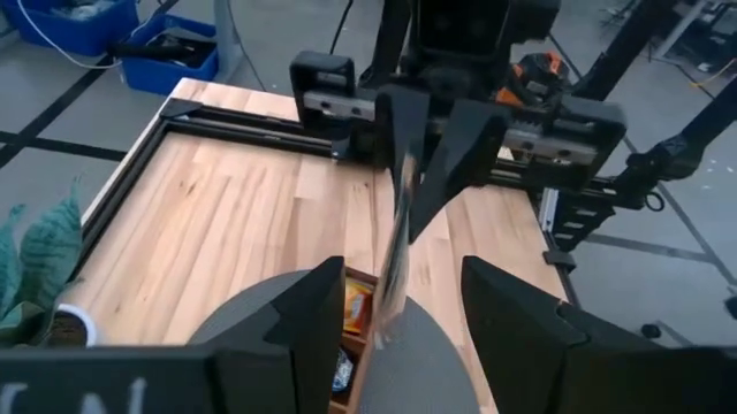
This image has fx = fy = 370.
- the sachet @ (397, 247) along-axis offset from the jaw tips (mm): 50
